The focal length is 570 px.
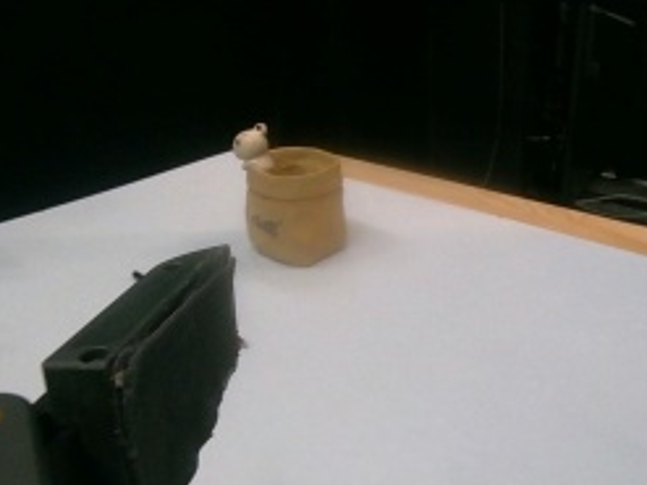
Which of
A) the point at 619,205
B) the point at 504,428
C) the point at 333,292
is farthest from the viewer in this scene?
the point at 619,205

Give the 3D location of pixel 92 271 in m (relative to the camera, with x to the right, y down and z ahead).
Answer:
(-0.186, 0.024, 0.496)

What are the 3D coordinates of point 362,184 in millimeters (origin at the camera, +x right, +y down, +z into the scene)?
(45, -63, 625)

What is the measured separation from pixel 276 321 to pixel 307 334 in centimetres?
3.0

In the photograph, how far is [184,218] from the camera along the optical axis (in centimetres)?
57.9

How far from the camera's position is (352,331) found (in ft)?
1.23

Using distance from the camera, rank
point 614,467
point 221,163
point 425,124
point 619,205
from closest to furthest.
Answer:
1. point 614,467
2. point 221,163
3. point 425,124
4. point 619,205

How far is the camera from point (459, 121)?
66.09 inches

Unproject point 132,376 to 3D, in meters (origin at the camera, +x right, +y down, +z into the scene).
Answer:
(-0.022, 0.016, 0.070)

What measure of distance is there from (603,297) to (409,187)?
0.30 m

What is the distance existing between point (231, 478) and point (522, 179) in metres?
1.60

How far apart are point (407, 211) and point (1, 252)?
1.204 ft

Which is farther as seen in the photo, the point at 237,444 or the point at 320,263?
the point at 320,263

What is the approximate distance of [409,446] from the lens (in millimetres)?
278

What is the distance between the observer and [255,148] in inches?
17.80

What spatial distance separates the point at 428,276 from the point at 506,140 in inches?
52.90

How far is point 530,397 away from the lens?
0.30m

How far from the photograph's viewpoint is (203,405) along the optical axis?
0.09 metres

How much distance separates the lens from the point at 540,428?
0.28 m

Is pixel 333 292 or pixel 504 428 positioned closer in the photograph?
pixel 504 428

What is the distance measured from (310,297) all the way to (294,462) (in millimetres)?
156

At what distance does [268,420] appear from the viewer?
1.019ft
